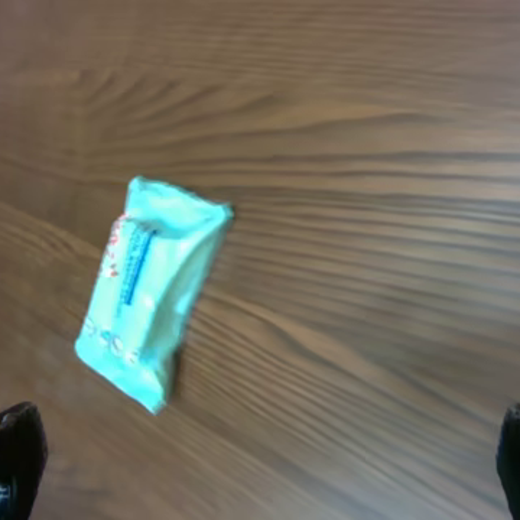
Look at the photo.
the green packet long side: 12.9 cm
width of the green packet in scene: 6.3 cm
